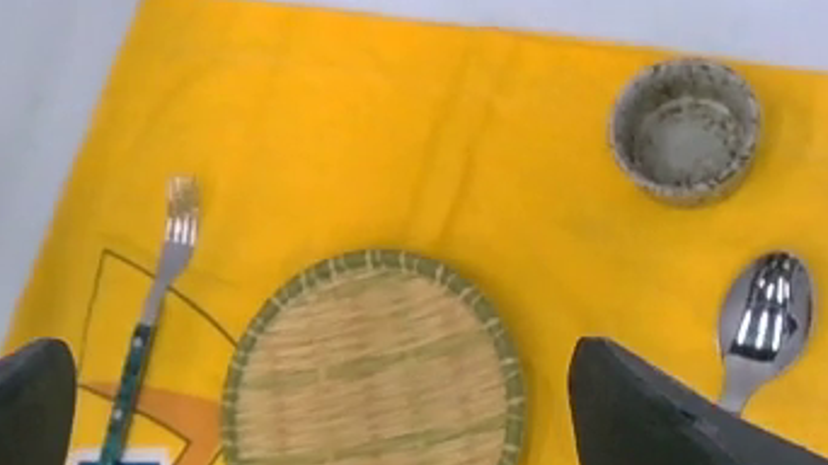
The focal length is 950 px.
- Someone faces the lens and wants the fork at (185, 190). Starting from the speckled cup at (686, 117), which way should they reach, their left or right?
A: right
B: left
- A
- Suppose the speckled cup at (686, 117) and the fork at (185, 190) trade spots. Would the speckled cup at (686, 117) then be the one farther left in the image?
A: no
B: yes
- B
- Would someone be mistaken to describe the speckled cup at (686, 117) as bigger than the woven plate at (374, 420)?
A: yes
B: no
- A
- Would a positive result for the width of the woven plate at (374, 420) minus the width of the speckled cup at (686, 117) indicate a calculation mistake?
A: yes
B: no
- B
